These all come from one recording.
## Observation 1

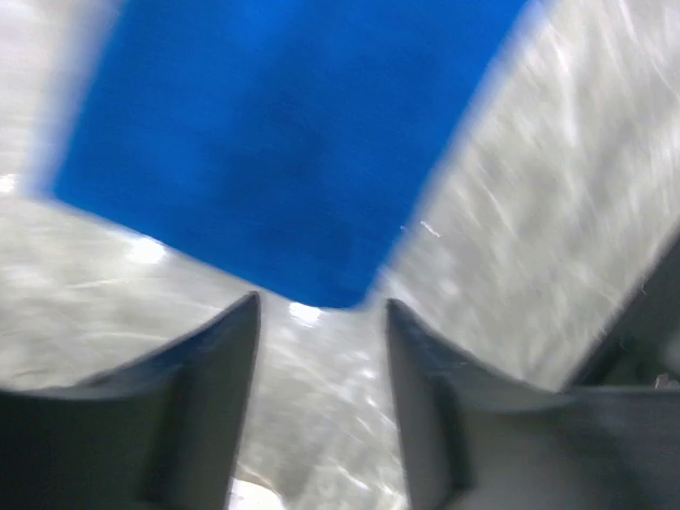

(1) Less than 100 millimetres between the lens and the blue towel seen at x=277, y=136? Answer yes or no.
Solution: No.
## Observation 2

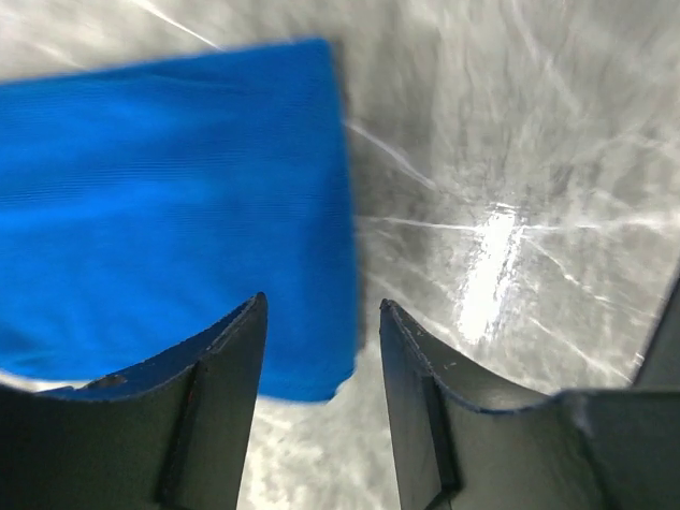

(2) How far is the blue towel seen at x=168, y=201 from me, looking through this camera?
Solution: The estimated depth of the blue towel seen at x=168, y=201 from the camera is 197 millimetres.
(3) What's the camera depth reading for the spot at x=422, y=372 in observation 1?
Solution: The spot at x=422, y=372 in observation 1 has a depth from the camera of 83 millimetres.
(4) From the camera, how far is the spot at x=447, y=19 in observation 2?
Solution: Looking through the camera, the spot at x=447, y=19 in observation 2 is about 162 millimetres away.
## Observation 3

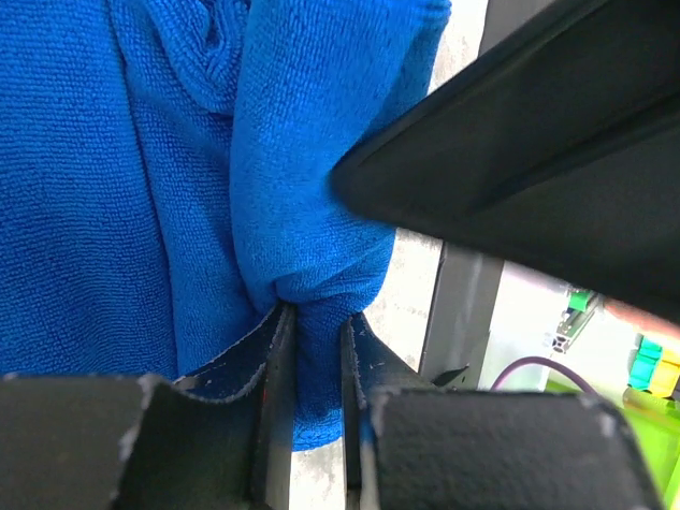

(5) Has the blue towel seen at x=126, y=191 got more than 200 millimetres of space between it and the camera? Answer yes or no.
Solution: No.
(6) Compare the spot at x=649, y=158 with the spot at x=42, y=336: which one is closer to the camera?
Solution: The spot at x=649, y=158 and the spot at x=42, y=336 differ in depth, and the closer of them is the spot at x=649, y=158.
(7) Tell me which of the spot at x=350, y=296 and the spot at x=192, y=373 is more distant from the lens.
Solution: In this photo, of the spot at x=350, y=296 and the spot at x=192, y=373, the more distant one is the spot at x=350, y=296.
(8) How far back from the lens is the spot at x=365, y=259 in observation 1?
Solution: The spot at x=365, y=259 in observation 1 appears at a camera distance of 209 millimetres.
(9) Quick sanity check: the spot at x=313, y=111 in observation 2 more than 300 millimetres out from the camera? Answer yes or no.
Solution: No.
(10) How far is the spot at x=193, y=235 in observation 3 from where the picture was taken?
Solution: In camera coordinates, the spot at x=193, y=235 in observation 3 has a depth of 115 millimetres.
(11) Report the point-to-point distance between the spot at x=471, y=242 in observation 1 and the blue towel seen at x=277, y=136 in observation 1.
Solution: The real-world distance between the spot at x=471, y=242 in observation 1 and the blue towel seen at x=277, y=136 in observation 1 is approximately 111 millimetres.
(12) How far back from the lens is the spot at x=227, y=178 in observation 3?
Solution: The distance from the camera to the spot at x=227, y=178 in observation 3 comes out to 114 millimetres.
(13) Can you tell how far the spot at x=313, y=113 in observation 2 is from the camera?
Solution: The z-distance from the camera to the spot at x=313, y=113 in observation 2 is 177 millimetres.
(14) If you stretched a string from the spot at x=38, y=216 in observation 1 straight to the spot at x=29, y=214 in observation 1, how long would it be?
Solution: Measured point to point, the spot at x=38, y=216 in observation 1 and the spot at x=29, y=214 in observation 1 are 4 millimetres apart.
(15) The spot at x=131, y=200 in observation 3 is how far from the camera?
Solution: The spot at x=131, y=200 in observation 3 appears at a camera distance of 109 millimetres.
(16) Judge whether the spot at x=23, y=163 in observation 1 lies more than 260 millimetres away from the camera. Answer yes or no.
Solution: No.
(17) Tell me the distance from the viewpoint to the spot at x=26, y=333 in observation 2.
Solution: The distance from the camera to the spot at x=26, y=333 in observation 2 is 235 millimetres.
